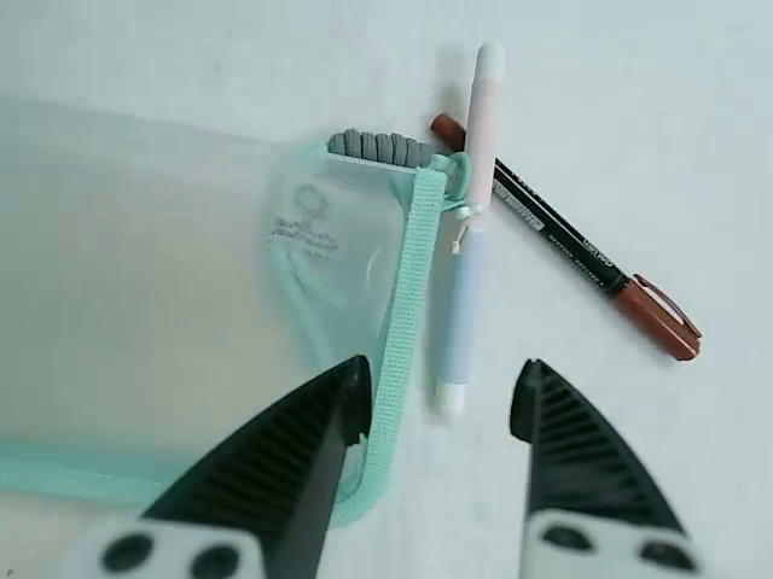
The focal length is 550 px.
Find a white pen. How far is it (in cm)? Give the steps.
Position in the image: (468, 247)
Opposite edges: (449, 416), (493, 44)
Span in pixels = √((493 − 449)² + (416 − 44)²) = 375 px
True span ≈ 14.7 cm
Depth = focal length × true span ÷ span in pixels = 550 × 14.7 ÷ 375 = 21.6 cm
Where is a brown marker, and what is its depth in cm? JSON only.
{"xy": [634, 296], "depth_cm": 22.1}
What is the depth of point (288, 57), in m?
0.211
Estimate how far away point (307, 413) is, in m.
0.111
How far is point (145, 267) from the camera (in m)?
0.202
